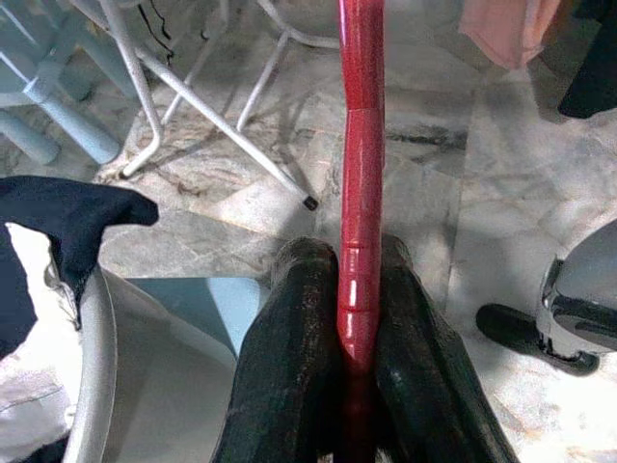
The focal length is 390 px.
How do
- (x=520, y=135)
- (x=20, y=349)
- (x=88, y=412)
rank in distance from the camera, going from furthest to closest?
(x=520, y=135) → (x=20, y=349) → (x=88, y=412)

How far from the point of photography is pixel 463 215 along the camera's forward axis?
80.7cm

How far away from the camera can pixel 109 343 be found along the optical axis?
0.728 feet

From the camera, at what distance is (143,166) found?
1.10m

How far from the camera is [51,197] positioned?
28.0cm

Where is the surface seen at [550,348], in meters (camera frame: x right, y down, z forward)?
(0.409, 0.202, 0.660)

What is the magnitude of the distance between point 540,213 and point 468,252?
0.17 metres

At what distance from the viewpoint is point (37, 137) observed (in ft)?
3.77

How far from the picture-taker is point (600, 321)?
357mm

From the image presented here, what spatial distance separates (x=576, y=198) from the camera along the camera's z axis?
0.77 m

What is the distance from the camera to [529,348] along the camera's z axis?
0.67 meters

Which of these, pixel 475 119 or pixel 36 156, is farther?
pixel 36 156

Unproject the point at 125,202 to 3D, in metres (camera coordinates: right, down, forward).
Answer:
(-0.141, -0.021, 0.297)

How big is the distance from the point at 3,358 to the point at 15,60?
90.2 cm

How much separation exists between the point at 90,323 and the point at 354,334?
0.22 m

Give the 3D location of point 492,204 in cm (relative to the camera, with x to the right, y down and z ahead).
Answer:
(37.5, -5.2, 80.3)

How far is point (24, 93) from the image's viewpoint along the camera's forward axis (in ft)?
3.04

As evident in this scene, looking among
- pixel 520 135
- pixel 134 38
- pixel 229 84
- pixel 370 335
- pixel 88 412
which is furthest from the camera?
pixel 229 84

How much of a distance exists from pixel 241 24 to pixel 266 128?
1.461 ft

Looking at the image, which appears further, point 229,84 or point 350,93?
point 229,84

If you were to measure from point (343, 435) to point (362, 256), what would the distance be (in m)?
0.03

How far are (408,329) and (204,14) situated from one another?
4.893 ft

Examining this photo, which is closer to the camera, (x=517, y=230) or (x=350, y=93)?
(x=350, y=93)
